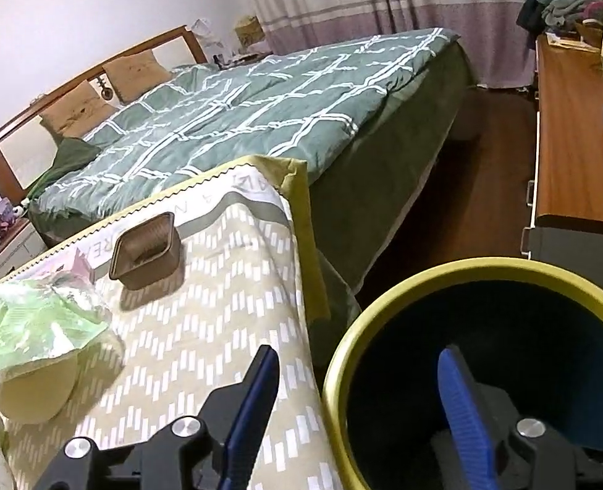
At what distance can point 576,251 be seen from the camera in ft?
1.51

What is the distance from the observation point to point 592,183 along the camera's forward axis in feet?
1.60

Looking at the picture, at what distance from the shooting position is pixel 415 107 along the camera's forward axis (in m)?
1.22

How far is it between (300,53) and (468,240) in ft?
4.98

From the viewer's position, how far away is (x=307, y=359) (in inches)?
8.85

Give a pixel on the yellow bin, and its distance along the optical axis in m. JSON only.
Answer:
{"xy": [490, 283], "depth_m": 0.278}

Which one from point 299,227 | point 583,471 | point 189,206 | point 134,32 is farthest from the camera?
point 134,32

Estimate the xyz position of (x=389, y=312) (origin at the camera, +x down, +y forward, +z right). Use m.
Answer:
(0.051, 0.279, 0.066)

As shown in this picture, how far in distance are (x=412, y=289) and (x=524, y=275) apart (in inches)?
3.62

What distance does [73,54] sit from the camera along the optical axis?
80.48 inches

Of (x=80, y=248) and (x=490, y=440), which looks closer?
(x=490, y=440)

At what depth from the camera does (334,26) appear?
2.73 m

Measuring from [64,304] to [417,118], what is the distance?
123.2cm

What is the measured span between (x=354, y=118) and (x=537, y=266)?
0.80 meters

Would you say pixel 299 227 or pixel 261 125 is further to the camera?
pixel 261 125

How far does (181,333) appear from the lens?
0.26 meters

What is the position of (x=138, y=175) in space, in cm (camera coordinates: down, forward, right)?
(-21.5, 109.7, -51.4)

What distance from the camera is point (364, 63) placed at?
142.2 cm
